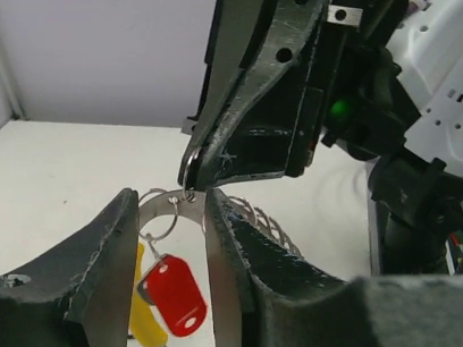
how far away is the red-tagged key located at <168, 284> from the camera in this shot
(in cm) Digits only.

20.1

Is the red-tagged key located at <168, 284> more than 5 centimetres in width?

no

